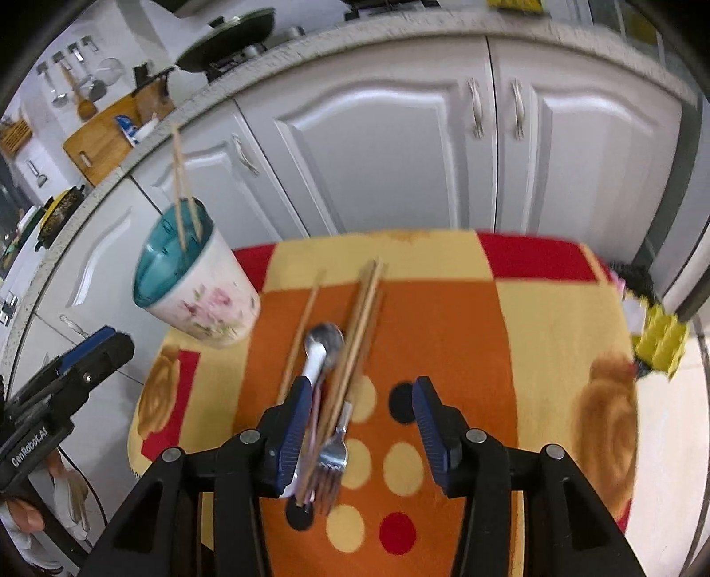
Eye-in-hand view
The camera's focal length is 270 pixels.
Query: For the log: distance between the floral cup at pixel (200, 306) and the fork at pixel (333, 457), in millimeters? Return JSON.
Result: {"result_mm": 180}
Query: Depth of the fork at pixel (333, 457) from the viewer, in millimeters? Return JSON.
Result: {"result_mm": 192}
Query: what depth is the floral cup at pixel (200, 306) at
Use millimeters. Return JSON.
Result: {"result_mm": 229}
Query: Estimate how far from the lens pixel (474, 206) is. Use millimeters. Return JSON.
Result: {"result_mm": 494}
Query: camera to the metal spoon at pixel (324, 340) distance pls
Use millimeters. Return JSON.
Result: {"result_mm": 242}
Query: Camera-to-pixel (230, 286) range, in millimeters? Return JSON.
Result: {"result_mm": 254}
